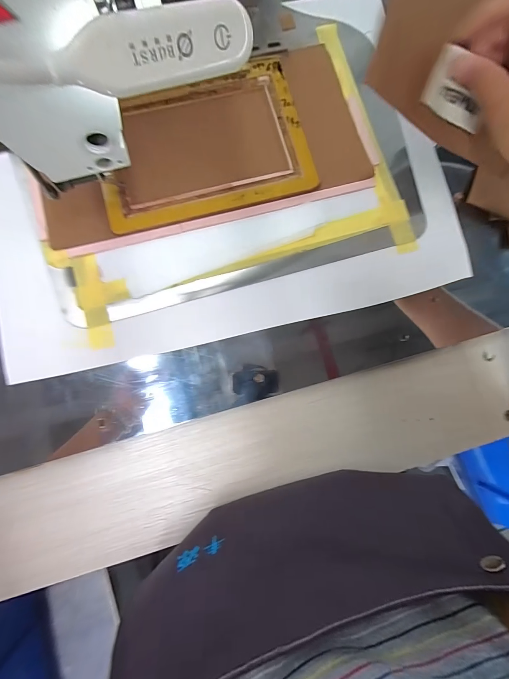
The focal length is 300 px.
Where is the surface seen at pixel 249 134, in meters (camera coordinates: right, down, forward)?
(-0.005, -0.234, 0.345)

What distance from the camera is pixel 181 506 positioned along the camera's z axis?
0.987 feet

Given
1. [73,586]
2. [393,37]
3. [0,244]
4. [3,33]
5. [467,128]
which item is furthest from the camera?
[73,586]

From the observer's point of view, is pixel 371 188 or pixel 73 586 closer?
pixel 371 188

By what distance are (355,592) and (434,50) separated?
1.274 feet

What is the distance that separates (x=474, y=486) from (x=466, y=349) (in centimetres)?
36.6

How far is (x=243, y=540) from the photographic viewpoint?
9.53 inches

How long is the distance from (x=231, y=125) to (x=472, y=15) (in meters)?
0.223

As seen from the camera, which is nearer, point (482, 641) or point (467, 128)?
point (482, 641)

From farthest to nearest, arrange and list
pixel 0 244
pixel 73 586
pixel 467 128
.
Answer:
pixel 73 586
pixel 0 244
pixel 467 128

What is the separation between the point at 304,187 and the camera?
1.099 ft

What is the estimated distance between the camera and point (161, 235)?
0.325 meters

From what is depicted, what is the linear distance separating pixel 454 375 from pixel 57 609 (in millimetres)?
703

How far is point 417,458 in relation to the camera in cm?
32.2

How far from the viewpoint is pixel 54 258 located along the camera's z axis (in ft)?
1.033

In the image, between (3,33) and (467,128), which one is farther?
(467,128)

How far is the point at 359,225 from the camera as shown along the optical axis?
33.7cm

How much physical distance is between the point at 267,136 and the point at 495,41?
20.3 cm

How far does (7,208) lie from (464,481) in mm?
807

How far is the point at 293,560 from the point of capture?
22.5cm

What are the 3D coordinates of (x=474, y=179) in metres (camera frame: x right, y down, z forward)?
(0.250, -0.182, 0.345)

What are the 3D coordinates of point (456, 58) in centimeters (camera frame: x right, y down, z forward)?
(15.3, -21.3, 23.0)

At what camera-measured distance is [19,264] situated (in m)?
0.337
